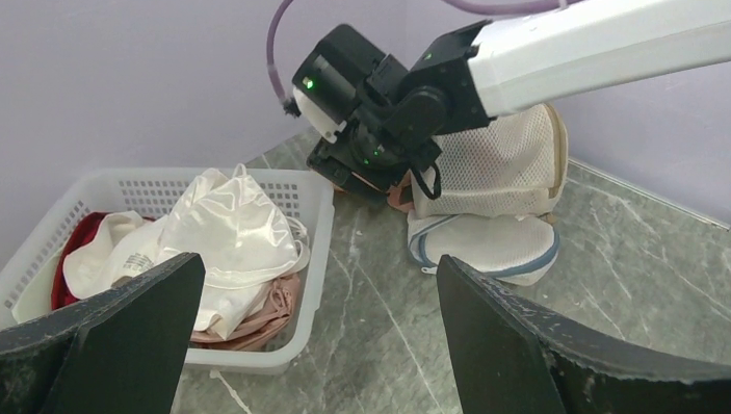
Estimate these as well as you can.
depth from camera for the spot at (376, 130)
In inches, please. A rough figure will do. I'd estimate 15 inches.
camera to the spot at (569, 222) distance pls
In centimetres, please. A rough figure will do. 65 centimetres or so.
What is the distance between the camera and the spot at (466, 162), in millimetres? 544 millimetres, roughly.
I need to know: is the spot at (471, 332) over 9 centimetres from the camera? yes
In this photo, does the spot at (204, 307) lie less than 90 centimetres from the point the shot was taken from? yes
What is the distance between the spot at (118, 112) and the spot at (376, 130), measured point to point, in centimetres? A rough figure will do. It's about 39 centimetres.
